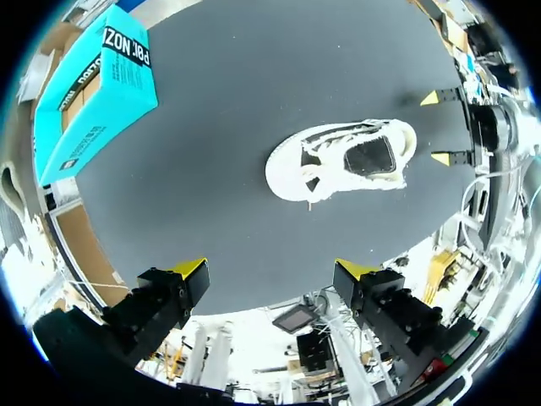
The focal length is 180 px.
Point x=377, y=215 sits 30.8 centimeters from the camera.
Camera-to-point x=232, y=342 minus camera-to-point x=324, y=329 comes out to 58.9 centimeters.
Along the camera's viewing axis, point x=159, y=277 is 6.7 centimeters out.
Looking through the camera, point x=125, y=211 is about 28.6 centimeters away.
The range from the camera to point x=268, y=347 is 160.3 centimeters.
